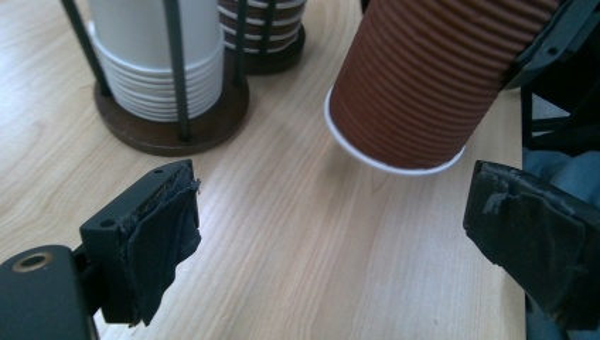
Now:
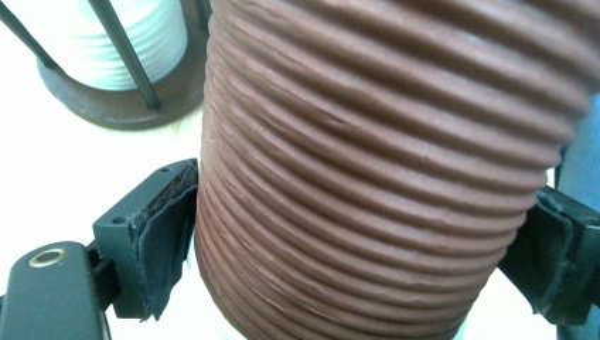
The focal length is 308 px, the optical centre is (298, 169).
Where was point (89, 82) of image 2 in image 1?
[135, 111]
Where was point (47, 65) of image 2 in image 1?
[102, 92]
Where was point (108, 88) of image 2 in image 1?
[149, 118]
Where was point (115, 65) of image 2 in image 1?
[160, 100]
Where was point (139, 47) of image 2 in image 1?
[186, 88]
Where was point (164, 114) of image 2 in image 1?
[192, 146]
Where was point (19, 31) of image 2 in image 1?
[93, 65]
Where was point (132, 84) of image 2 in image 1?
[171, 117]
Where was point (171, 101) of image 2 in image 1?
[200, 136]
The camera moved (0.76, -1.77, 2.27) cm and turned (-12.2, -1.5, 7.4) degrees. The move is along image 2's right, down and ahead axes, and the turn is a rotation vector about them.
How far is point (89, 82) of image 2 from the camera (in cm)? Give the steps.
In image 1: (135, 111)
Lens distortion: small
Corrected for the turn = (135, 111) rotated by (12.2, 1.5, -7.4) degrees = (125, 63)
Shift in x = 125 - 89 = 36 px
Pixels from centre = 125 - 298 = -173 px
Depth = (focal length * move right - pixels from centre * move ahead) / shift = (308 * 0.76 - (-173) * 2.27) / 36 = (234.08 - (-392.71)) / 36 = 626.79 / 36 = 17.4 cm
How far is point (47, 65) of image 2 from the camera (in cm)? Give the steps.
In image 1: (102, 92)
Lens distortion: small
Corrected for the turn = (102, 92) rotated by (12.2, 1.5, -7.4) degrees = (87, 47)
Shift in x = 87 - 47 = 40 px
Pixels from centre = 87 - 298 = -211 px
Depth = (focal length * move right - pixels from centre * move ahead) / shift = (308 * 0.76 - (-211) * 2.27) / 40 = (234.08 - (-478.97)) / 40 = 713.05 / 40 = 17.8 cm
